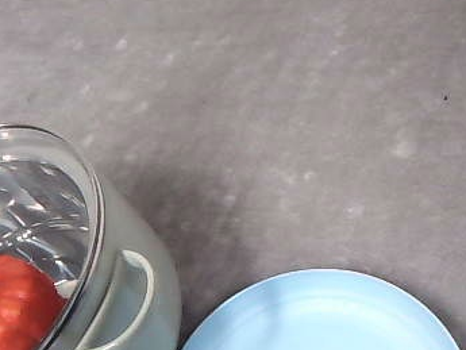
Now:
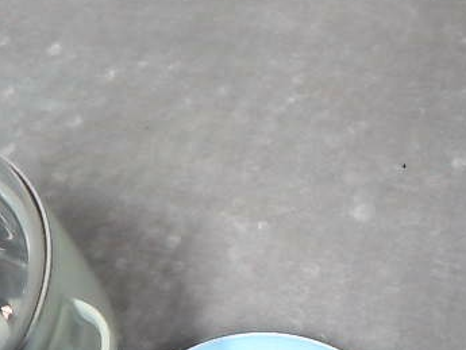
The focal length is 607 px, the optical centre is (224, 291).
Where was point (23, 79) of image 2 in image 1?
[96, 76]
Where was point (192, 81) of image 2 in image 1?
[241, 52]
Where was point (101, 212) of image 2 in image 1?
[167, 183]
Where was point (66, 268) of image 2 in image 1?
[123, 227]
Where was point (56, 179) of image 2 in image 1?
[128, 160]
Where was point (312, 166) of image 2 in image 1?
[355, 113]
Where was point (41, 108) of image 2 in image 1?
[112, 100]
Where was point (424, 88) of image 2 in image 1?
out of view
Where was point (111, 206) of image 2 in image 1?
[175, 176]
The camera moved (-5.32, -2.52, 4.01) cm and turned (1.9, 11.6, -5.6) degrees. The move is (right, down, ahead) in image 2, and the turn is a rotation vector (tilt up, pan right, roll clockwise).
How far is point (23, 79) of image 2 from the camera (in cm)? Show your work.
Same point in image 1: (96, 76)
Lens distortion: small
With the camera's turn undone = (96, 76) rotated by (-1.9, -11.6, 5.6) degrees = (-15, 68)
Disparity in x = -15 − 23 = -38 px
Pixels from centre = -15 − 224 = -239 px
Depth = (focal length × move right − pixels from centre × move ahead) / disparity = (607 × (-5.32) − (-239) × 4.01) / (-38) = (-3229.24 − (-958.39)) / (-38) = -2270.85 / (-38) = 59.8 cm
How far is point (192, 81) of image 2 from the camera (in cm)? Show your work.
Same point in image 1: (241, 52)
Lens distortion: small
With the camera's turn undone = (241, 52) rotated by (-1.9, -11.6, 5.6) degrees = (140, 69)
Disparity in x = 140 − 192 = -52 px
Pixels from centre = 140 − 224 = -84 px
Depth = (focal length × move right − pixels from centre × move ahead) / disparity = (607 × (-5.32) − (-84) × 4.01) / (-52) = (-3229.24 − (-336.84)) / (-52) = -2892.4 / (-52) = 55.6 cm
